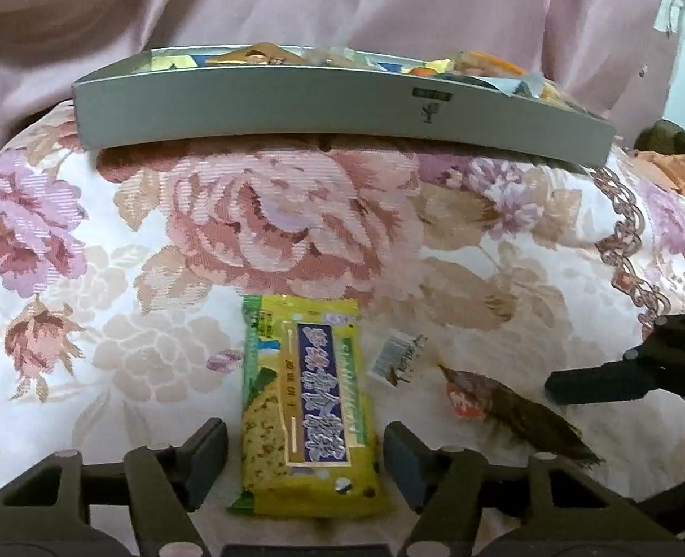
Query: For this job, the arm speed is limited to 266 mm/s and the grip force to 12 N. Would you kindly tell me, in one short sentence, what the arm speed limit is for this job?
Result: The arm speed limit is 266 mm/s.
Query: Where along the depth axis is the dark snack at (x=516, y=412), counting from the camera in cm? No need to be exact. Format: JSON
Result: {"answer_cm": 18}
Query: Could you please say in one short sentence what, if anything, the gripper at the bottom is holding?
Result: It doesn't appear to be holding anything, though a yellow packet lies between its fingers.
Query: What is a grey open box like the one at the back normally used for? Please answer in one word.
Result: Storage
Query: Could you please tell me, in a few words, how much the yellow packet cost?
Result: Can't tell from the photo.
